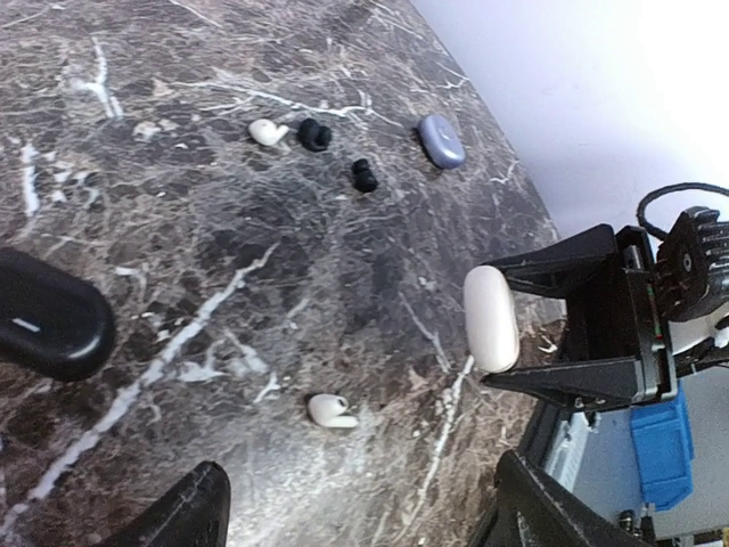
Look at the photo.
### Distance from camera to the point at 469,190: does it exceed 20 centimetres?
Yep

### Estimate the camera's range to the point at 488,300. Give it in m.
~0.174 metres

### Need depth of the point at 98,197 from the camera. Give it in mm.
~153 millimetres

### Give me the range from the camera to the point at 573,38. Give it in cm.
~54.4 centimetres

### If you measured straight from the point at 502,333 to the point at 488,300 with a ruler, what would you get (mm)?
~17 millimetres

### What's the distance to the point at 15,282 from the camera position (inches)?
~4.0 inches

